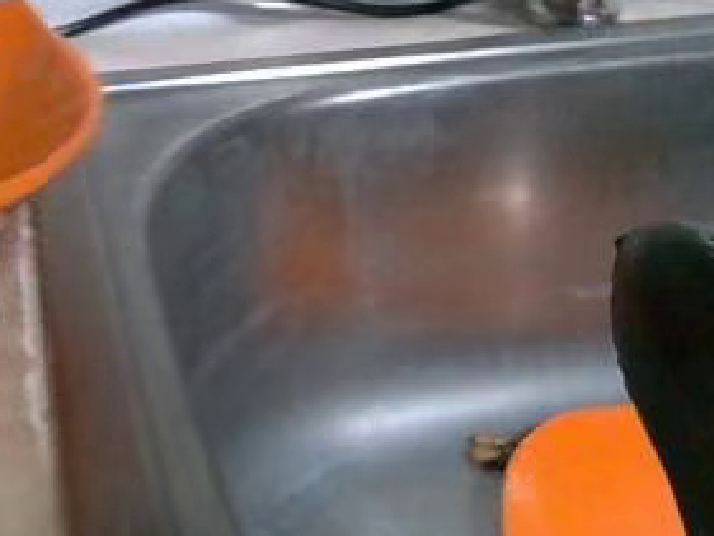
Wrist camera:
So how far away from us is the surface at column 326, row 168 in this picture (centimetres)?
43.1 cm
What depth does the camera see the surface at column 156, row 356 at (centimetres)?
26.1 cm
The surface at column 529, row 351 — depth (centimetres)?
52.1 cm
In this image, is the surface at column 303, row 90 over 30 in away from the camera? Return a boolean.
false
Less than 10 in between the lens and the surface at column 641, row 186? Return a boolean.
false
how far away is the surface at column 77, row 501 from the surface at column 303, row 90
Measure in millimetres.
244 mm
